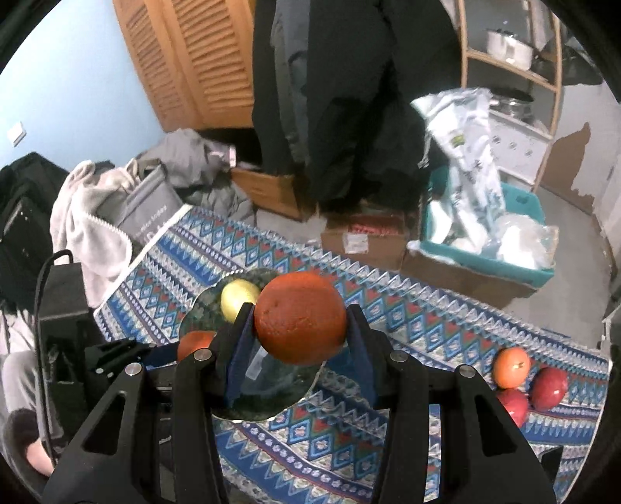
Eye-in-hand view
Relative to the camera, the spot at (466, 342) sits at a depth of 11 in.
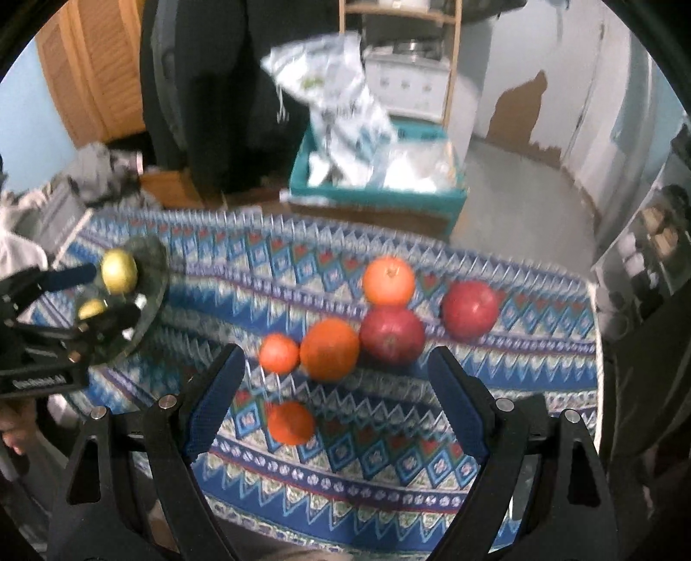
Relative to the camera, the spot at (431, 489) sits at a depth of 8 in.
